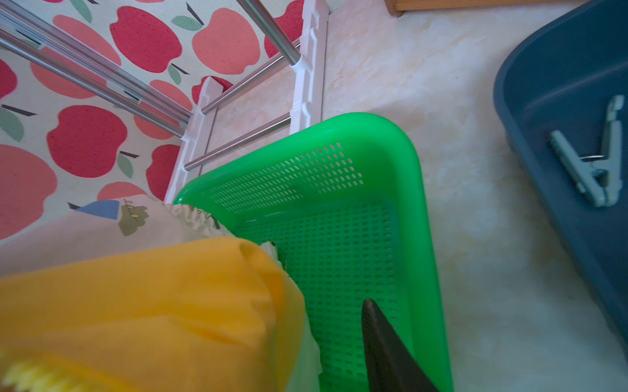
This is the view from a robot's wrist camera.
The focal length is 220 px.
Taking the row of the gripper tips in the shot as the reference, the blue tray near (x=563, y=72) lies above it.
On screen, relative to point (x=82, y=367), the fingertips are higher.
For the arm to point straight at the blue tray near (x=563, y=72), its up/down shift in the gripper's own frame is 9 cm up.
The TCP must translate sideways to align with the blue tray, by 20 cm to the right.
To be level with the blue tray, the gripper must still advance 14 cm.
